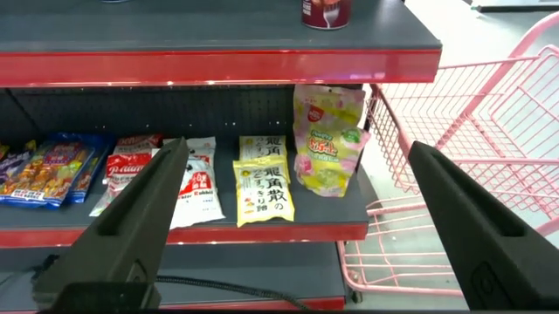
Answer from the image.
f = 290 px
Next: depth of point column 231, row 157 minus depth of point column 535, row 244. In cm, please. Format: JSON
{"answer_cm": 67.2}
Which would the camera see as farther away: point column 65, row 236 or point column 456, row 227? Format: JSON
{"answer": "point column 65, row 236"}
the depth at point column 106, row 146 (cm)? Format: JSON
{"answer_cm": 75.6}
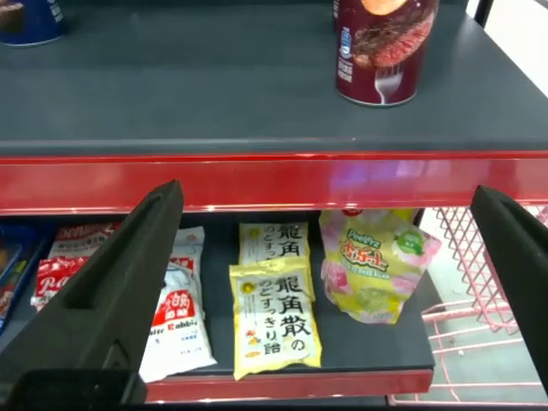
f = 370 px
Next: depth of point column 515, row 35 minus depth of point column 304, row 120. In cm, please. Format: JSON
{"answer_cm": 237.3}
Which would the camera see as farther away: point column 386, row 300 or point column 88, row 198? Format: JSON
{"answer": "point column 386, row 300"}
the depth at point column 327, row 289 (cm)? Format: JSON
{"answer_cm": 60.0}
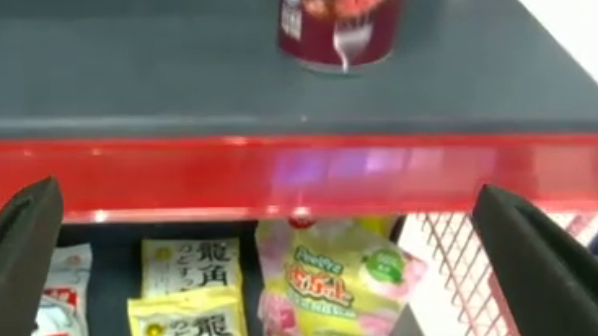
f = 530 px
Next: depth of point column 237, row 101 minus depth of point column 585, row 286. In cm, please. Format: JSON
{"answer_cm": 15.1}
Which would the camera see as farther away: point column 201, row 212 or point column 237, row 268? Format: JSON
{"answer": "point column 237, row 268"}
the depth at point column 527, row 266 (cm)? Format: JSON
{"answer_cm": 11.5}
